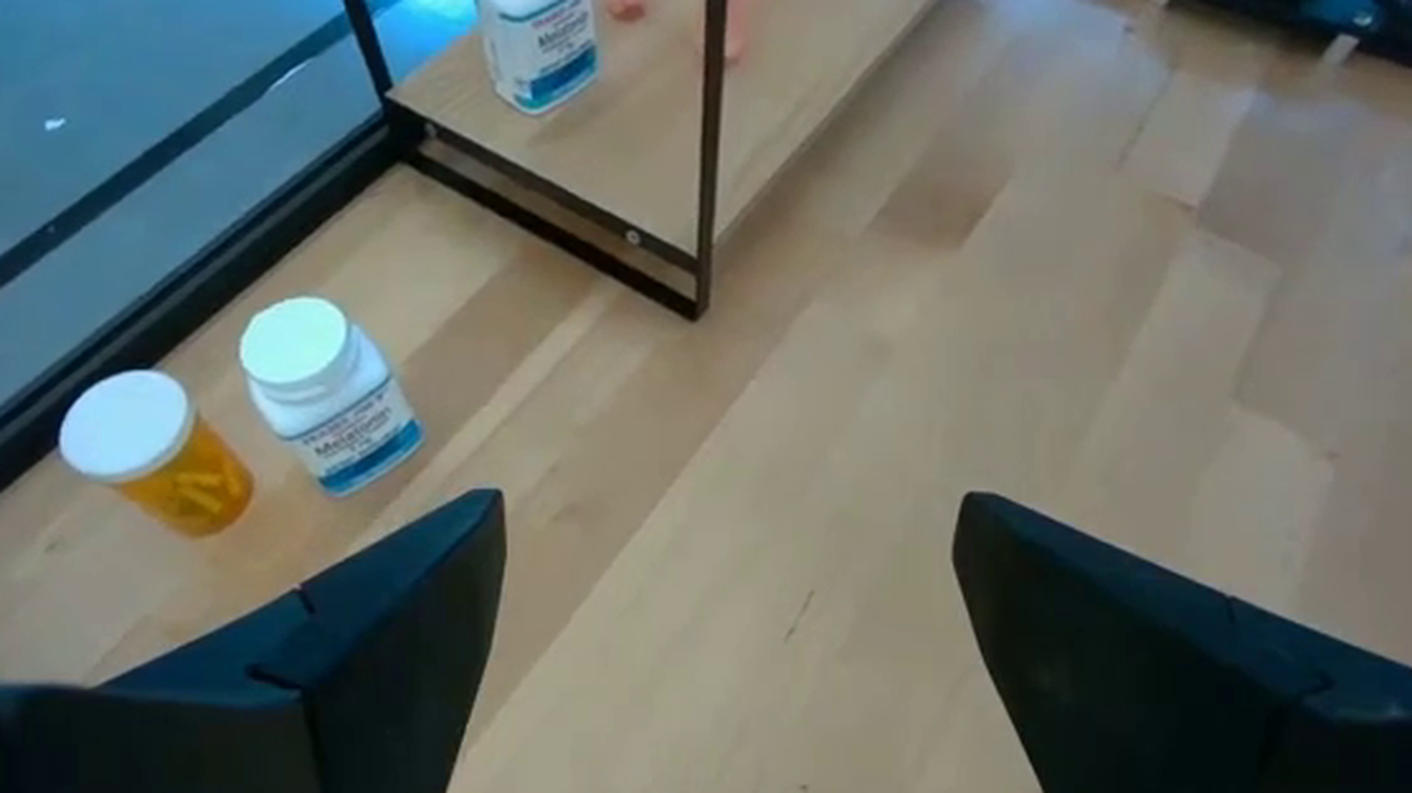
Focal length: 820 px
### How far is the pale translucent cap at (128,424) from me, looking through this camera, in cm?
29.8cm

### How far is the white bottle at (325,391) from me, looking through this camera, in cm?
30.1cm

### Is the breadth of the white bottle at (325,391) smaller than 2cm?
no

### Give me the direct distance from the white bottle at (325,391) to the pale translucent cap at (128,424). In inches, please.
2.9in

